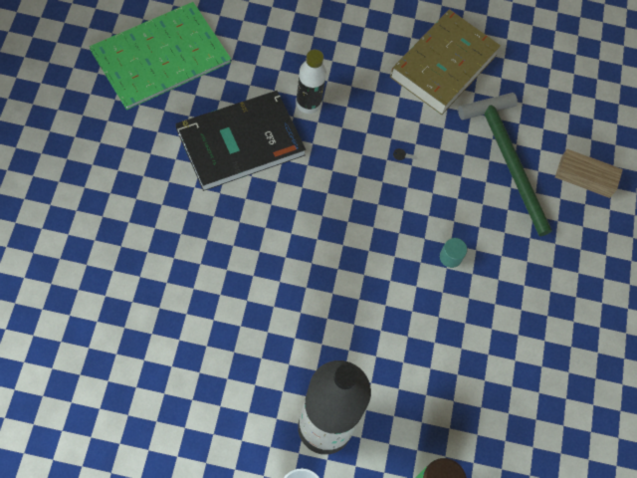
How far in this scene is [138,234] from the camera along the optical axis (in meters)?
1.654

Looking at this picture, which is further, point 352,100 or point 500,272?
point 352,100

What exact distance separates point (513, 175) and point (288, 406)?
59.5cm

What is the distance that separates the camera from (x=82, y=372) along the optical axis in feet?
5.078

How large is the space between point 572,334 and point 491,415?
0.696 feet

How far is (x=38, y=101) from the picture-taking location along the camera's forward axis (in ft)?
5.716

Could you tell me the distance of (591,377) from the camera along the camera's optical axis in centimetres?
161.9

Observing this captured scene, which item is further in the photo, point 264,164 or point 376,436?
point 264,164

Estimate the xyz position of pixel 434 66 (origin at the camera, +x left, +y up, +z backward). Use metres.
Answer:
(-0.220, 0.327, -1.807)

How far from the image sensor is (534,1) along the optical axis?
193.2cm

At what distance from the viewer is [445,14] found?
6.097 ft

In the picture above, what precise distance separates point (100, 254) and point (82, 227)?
0.060 metres

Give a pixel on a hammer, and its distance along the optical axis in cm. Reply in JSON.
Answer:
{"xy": [509, 152], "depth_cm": 175.5}

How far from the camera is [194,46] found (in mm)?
1805

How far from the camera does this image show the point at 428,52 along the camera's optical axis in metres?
1.819

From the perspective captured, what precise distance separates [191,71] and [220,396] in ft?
2.035

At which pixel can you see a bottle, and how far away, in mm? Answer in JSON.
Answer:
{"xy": [311, 83], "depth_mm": 1687}

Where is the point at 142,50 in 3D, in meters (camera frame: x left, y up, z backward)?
(0.330, 0.354, -1.792)

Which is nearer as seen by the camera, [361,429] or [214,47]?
[361,429]
